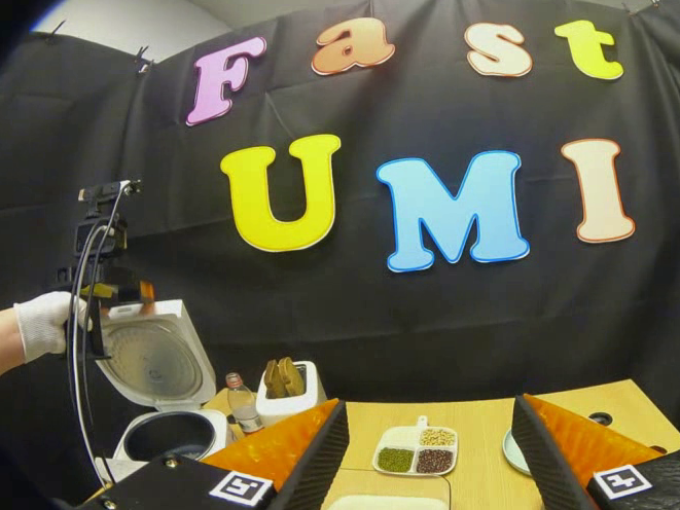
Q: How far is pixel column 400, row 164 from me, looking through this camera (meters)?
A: about 0.758 m
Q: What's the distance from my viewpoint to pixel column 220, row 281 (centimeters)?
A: about 90.5 cm
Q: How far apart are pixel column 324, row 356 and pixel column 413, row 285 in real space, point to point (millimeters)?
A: about 324 mm
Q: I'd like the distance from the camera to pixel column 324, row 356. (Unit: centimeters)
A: about 84.9 cm
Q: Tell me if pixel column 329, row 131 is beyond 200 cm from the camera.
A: nope
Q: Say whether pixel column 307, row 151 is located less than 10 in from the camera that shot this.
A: nope
